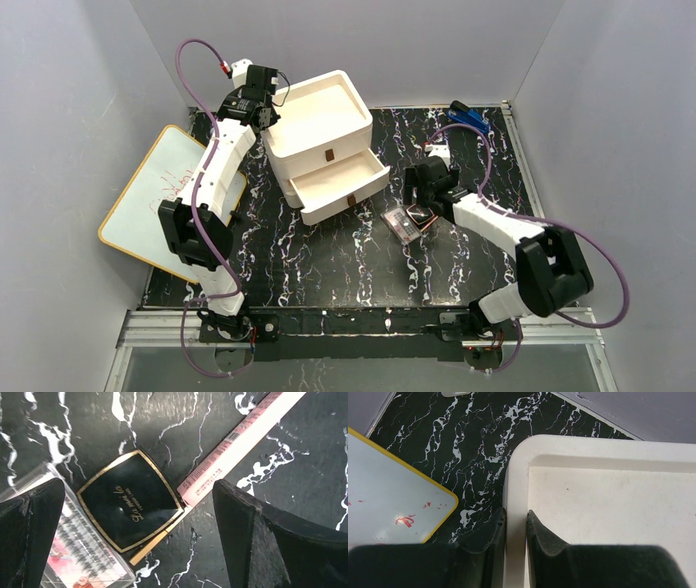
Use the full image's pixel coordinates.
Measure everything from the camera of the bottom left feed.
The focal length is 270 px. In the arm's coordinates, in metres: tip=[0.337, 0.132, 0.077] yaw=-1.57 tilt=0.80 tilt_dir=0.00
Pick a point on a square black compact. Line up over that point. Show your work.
Square black compact: pixel (129, 500)
Spot straight below the gripper: (139, 471)
Error right in the picture ≈ -0.008 m
Error up in the picture ≈ -0.022 m
Picture right, in the arm's axes = (cos(yaw), sin(yaw)) = (cos(-1.57), sin(-1.57)) = (0.001, -1.000)
Picture up, in the arm's axes = (-sin(yaw), cos(yaw)) = (1.000, 0.001)
Move = error right × picture right + error up × picture up = -0.008 × (0.001, -1.000) + (-0.022) × (1.000, 0.001) = (-0.022, 0.008) m
Goal = tip + move = (0.337, 0.132) + (-0.022, 0.008) = (0.315, 0.140) m
Length of the move = √((-0.022)² + 0.008²) = 0.023 m
Lined up before moving (within 0.02 m)? 0.023 ≥ 0.02, so no
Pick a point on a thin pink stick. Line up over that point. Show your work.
Thin pink stick: pixel (248, 433)
Spot straight below the gripper: (139, 471)
Error right in the picture ≈ 0.081 m
Error up in the picture ≈ 0.028 m
Picture right, in the arm's axes = (cos(yaw), sin(yaw)) = (cos(-1.57), sin(-1.57)) = (0.001, -1.000)
Picture up, in the arm's axes = (-sin(yaw), cos(yaw)) = (1.000, 0.001)
Move = error right × picture right + error up × picture up = 0.081 × (0.001, -1.000) + 0.028 × (1.000, 0.001) = (0.028, -0.081) m
Goal = tip + move = (0.337, 0.132) + (0.028, -0.081) = (0.365, 0.051) m
Length of the move = √(0.028² + (-0.081)²) = 0.086 m
Lined up before moving (within 0.02 m)? 0.086 ≥ 0.02, so no
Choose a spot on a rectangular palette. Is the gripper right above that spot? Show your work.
Rectangular palette: pixel (84, 558)
Spot straight below the gripper: (139, 471)
Error right in the picture ≈ -0.047 m
Error up in the picture ≈ -0.075 m
Picture right, in the arm's axes = (cos(yaw), sin(yaw)) = (cos(-1.57), sin(-1.57)) = (0.001, -1.000)
Picture up, in the arm's axes = (-sin(yaw), cos(yaw)) = (1.000, 0.001)
Move = error right × picture right + error up × picture up = -0.047 × (0.001, -1.000) + (-0.075) × (1.000, 0.001) = (-0.075, 0.047) m
Goal = tip + move = (0.337, 0.132) + (-0.075, 0.047) = (0.262, 0.179) m
Length of the move = √((-0.075)² + 0.047²) = 0.089 m
Lined up (within 0.02 m)? 0.089 ≥ 0.02, so no
